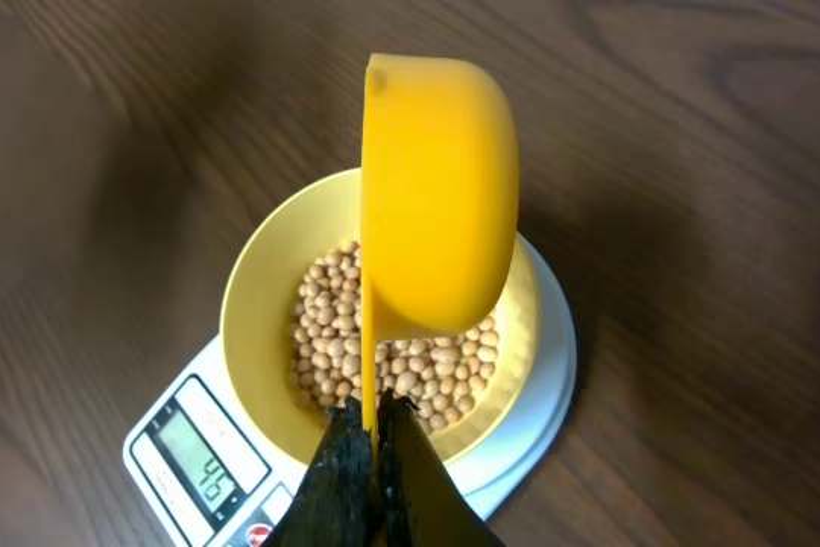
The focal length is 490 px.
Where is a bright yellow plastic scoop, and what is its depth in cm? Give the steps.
Location: (439, 213)
Endpoints: (361, 247), (511, 251)
Size in the image = sqrt((511 - 361)**2 + (251 - 247)**2) = 150 px
Actual size ~ 3.0 cm
Depth = focal length * actual size / size in the image = 490 * 3.0 / 150 = 9.8 cm
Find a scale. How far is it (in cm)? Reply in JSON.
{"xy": [216, 477], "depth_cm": 23.7}
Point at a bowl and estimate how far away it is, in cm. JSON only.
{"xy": [313, 221], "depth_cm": 21.4}
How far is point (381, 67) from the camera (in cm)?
10.2
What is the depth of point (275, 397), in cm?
19.4
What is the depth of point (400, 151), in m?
0.093
